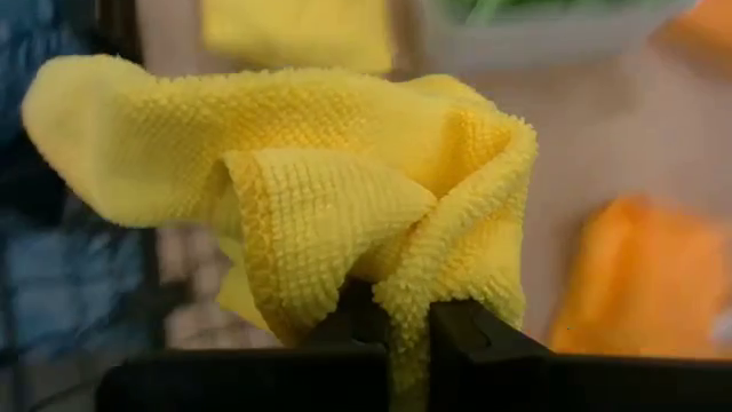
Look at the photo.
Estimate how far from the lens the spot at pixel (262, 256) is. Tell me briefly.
3 inches from the camera.

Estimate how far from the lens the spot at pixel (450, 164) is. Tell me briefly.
4 inches from the camera.

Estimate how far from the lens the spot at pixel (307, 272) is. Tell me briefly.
3 inches from the camera.

